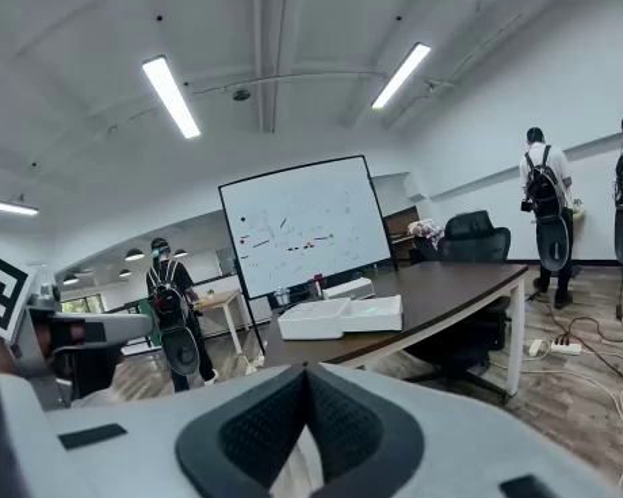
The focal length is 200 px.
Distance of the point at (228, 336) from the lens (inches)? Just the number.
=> 117.9
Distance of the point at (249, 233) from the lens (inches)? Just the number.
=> 58.9
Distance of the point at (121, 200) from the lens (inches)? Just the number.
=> 116.1
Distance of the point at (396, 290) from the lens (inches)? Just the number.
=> 40.0
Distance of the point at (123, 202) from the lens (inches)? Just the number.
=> 116.6
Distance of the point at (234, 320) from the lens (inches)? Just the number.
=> 120.7
